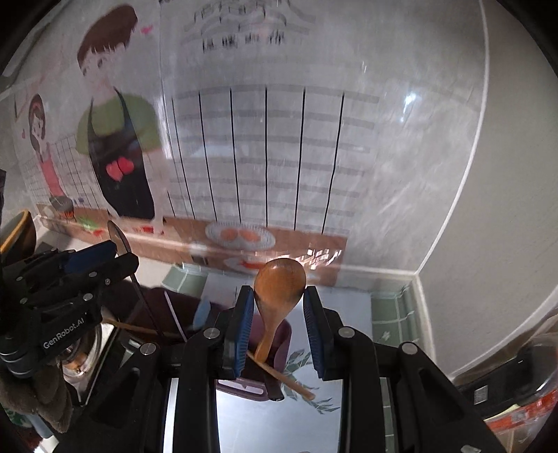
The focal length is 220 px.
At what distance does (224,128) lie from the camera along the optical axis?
9.01 inches

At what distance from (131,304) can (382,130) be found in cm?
47.9

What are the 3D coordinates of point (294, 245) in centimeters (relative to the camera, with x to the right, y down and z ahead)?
(2.5, 1.4, 33.0)

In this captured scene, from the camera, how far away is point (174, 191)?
30.3 centimetres

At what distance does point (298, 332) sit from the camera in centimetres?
30.7

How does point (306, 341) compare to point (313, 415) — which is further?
point (306, 341)

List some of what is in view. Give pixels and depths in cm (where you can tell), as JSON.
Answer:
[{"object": "orange band", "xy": [523, 415]}, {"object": "chopstick", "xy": [289, 380]}, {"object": "purple holder", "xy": [284, 335], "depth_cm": 20.7}, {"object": "grey side wall", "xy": [488, 244]}, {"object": "glass jar", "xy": [84, 359]}, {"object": "metal spoon", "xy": [119, 237], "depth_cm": 16.4}]

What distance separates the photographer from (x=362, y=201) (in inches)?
10.29

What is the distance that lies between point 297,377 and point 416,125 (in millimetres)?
354

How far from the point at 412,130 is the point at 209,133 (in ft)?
0.79

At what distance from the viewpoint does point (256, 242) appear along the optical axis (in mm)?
339

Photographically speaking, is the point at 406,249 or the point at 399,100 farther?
the point at 406,249

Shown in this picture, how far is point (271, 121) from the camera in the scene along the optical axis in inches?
8.51

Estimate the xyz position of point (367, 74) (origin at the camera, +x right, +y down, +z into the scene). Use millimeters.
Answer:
(92, -167, 160)

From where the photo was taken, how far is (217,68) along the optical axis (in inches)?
7.01

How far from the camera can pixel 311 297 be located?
4.34 inches

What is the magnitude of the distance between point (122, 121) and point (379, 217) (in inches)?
16.06

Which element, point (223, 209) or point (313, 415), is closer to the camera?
point (313, 415)
